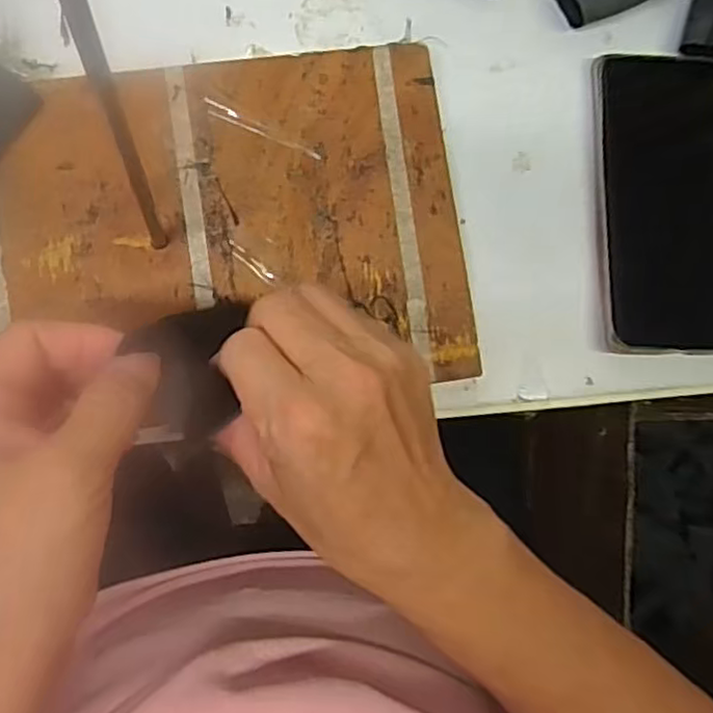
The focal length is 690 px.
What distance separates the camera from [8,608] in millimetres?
186

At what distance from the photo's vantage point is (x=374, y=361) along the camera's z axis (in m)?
0.234

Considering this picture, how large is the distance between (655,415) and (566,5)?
0.442 metres

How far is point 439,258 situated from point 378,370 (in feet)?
0.465

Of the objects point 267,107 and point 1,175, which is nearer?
point 1,175

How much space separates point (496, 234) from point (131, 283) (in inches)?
7.65

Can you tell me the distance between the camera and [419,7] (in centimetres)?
36.8

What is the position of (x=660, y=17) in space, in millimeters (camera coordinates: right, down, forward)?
(169, -195, 403)

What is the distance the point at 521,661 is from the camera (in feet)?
0.854

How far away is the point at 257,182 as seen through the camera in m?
0.336

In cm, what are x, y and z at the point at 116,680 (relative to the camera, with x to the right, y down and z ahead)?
(-10.6, 14.0, 30.2)

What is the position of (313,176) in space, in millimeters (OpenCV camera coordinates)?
(-23, -93, 342)

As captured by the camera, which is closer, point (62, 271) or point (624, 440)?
point (62, 271)

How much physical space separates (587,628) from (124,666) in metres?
0.193

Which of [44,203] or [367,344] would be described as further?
[44,203]

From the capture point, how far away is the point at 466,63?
37.6 centimetres

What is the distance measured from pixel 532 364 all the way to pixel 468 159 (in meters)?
0.115

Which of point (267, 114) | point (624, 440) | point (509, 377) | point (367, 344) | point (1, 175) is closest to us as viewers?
point (367, 344)

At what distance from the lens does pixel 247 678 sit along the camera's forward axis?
28.5cm

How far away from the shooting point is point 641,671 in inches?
11.36

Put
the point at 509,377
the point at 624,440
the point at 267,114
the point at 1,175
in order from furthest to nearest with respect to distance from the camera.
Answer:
1. the point at 624,440
2. the point at 509,377
3. the point at 267,114
4. the point at 1,175

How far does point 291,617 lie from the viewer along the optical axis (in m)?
0.333

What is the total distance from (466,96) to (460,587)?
256 millimetres
